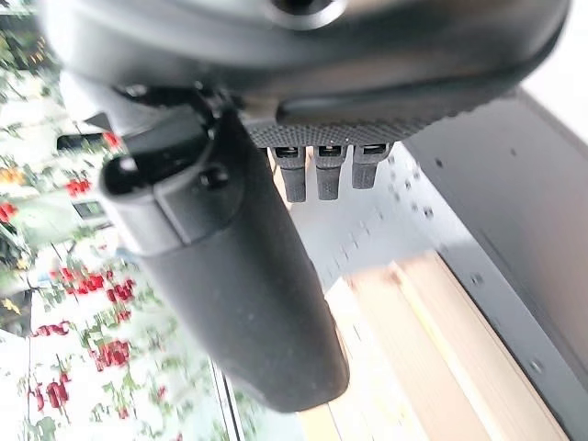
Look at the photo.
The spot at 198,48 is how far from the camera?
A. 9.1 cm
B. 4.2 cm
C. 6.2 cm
B
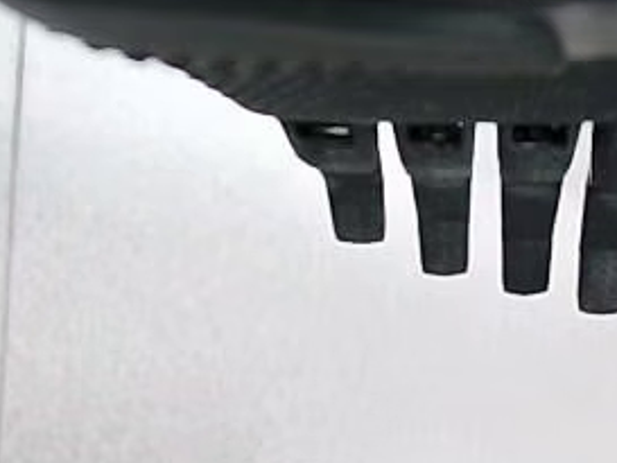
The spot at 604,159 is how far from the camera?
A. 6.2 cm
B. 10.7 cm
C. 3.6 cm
B
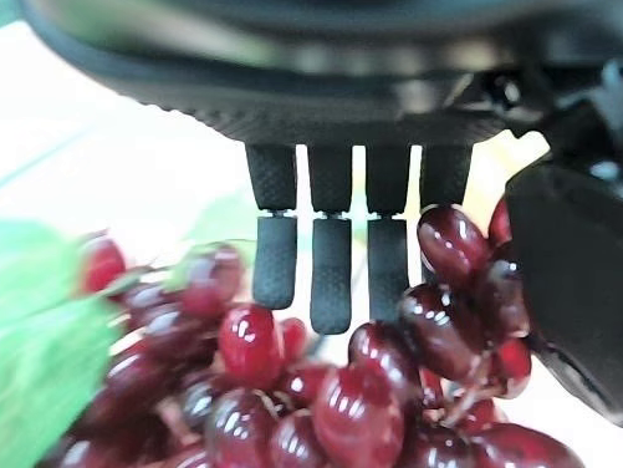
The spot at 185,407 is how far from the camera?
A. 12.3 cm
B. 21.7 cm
A
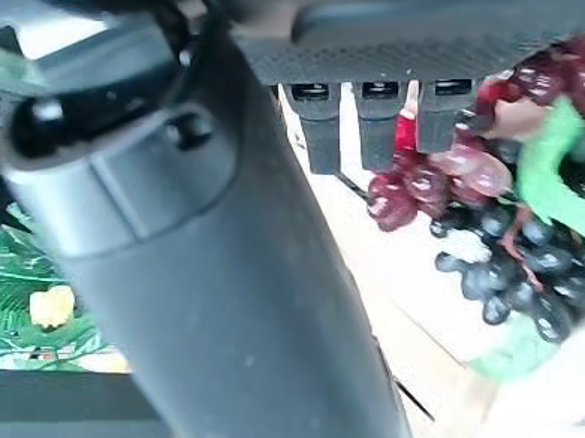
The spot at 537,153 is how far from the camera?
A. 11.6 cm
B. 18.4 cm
B
